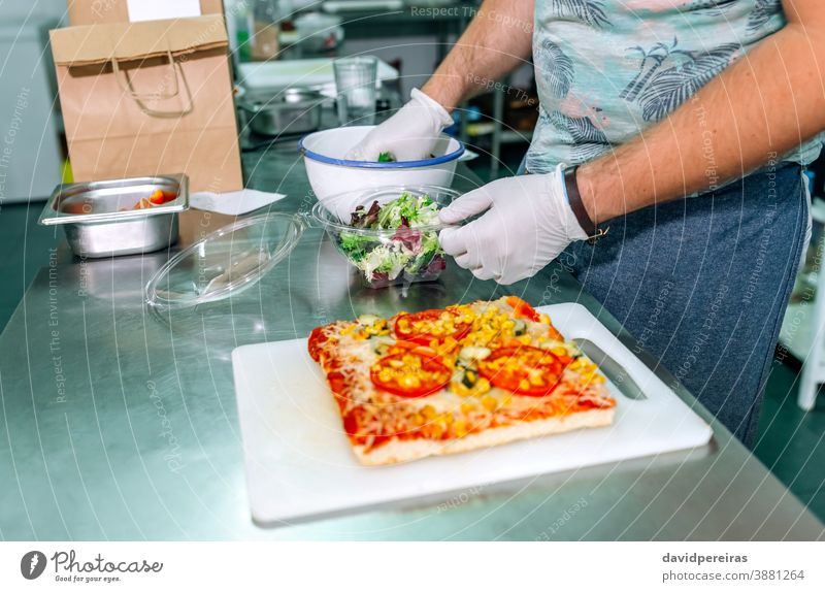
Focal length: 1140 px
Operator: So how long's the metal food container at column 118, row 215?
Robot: About 0.17 m
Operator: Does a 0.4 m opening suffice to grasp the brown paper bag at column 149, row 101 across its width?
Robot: Yes
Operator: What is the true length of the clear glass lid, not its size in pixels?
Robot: About 0.19 m
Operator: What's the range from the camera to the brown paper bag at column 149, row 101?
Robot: About 1.44 m
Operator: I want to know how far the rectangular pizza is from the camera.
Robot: About 0.99 m
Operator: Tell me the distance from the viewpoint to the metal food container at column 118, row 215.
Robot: About 1.29 m
